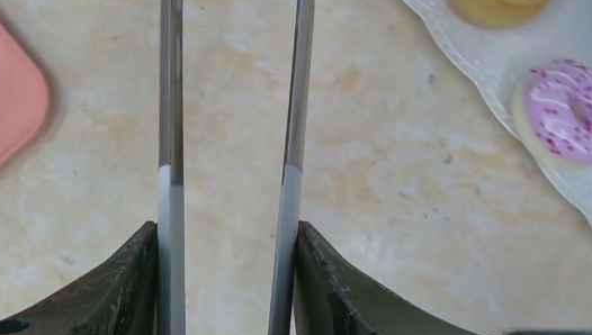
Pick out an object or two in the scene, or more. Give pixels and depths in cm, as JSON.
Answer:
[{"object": "bench", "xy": [395, 170], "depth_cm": 34.3}]

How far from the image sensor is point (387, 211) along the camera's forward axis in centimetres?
34.2

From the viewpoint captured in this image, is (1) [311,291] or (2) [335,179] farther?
(2) [335,179]

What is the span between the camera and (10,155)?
1.030ft

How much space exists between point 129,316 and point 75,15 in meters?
0.31

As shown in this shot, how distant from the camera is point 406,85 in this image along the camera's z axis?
344mm

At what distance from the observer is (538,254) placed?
35.0 cm

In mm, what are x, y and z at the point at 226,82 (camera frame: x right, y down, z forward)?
(-49, -59, 334)

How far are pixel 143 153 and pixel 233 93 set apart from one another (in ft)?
0.25

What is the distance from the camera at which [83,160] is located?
32.5 centimetres

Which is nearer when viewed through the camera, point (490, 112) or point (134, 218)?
point (134, 218)

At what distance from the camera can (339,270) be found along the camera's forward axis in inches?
4.10

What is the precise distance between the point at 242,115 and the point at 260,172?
0.04m

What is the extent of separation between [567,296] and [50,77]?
0.39 meters

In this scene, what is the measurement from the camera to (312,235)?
127mm

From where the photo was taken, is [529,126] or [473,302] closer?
[529,126]

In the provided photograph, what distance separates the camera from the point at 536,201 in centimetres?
35.0

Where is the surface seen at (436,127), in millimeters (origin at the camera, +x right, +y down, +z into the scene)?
(95, -28, 345)
